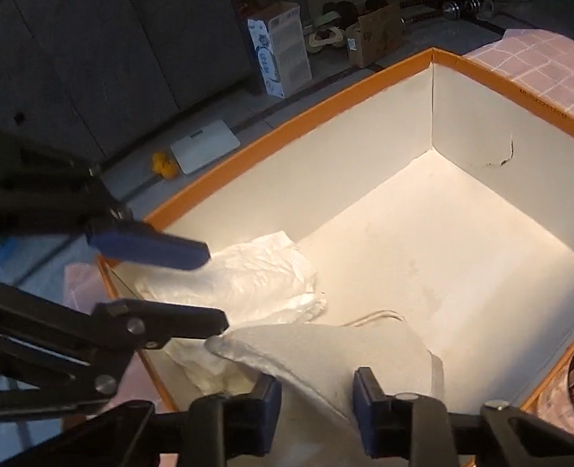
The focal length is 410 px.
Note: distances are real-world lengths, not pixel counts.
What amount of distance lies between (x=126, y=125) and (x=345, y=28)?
114.1 cm

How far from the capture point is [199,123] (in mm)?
1819

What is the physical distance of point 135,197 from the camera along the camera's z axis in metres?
1.631

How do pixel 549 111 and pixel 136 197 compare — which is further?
pixel 136 197

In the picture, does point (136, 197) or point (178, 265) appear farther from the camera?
point (136, 197)

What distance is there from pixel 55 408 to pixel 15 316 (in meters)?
0.035

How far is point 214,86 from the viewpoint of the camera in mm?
1754

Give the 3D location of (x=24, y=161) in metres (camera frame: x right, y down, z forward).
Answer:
(-0.122, -0.036, 0.163)

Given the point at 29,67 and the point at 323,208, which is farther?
the point at 29,67

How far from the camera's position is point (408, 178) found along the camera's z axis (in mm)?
369

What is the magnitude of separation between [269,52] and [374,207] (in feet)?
4.871

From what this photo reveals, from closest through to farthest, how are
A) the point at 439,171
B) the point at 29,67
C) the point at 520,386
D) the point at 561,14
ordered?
the point at 520,386, the point at 439,171, the point at 29,67, the point at 561,14

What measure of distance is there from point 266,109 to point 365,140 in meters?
1.545

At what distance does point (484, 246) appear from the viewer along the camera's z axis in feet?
1.011

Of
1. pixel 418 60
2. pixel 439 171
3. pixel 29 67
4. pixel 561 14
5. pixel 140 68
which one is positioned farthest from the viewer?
pixel 561 14

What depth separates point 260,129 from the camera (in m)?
1.694

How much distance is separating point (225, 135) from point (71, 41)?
0.765 m

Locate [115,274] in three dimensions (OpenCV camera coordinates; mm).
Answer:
(-102, 22, 231)

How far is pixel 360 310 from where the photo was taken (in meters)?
0.303

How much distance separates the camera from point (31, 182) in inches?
6.27

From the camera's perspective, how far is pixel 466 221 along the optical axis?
1.071ft

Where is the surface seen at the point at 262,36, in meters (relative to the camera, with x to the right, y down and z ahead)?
(-0.111, -0.819, 1.584)

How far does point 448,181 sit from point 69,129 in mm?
1597
